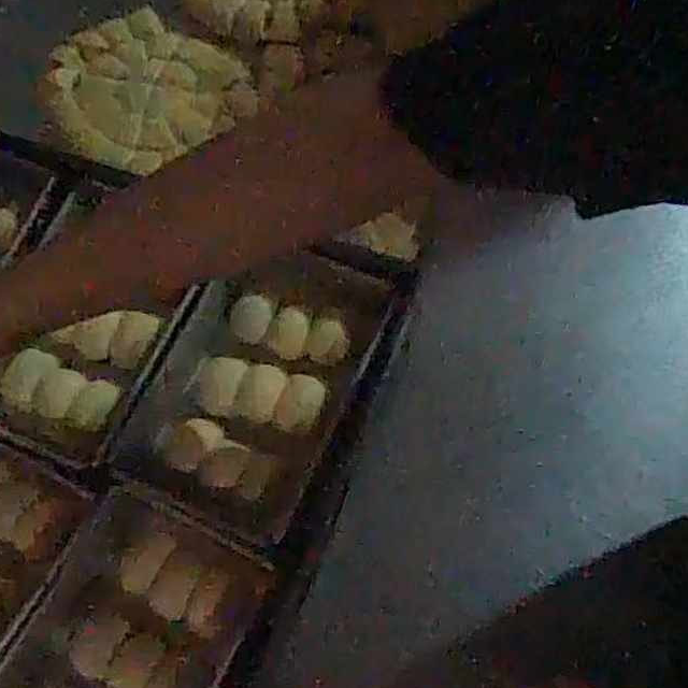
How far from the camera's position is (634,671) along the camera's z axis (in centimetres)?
46.4

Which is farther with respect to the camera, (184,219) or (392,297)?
(184,219)

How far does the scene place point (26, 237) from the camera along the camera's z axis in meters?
0.616

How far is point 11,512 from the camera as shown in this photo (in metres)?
0.523

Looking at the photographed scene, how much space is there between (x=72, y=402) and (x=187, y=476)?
0.112m

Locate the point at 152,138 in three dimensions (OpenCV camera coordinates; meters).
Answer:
(-0.181, -0.192, 0.703)

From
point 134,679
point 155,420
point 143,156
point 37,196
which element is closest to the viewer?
point 134,679

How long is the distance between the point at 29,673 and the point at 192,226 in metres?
0.379

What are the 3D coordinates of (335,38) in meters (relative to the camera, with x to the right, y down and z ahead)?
(-0.007, -0.291, 0.720)

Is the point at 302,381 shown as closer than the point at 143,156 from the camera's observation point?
Yes

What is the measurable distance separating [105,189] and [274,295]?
188 mm

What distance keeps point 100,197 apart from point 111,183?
0.015 metres

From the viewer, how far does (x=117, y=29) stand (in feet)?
2.468

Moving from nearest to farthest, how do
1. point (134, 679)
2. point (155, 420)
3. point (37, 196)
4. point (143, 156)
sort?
point (134, 679)
point (155, 420)
point (37, 196)
point (143, 156)

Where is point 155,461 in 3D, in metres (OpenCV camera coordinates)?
(-0.136, 0.086, 0.512)

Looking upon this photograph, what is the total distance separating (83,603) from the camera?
488mm

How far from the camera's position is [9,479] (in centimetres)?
53.2

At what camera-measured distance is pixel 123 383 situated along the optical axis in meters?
0.548

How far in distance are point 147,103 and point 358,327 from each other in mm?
347

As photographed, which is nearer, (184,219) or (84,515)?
(84,515)

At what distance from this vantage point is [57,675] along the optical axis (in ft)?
1.524

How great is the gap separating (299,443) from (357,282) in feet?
0.415

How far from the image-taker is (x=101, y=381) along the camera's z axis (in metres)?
0.553
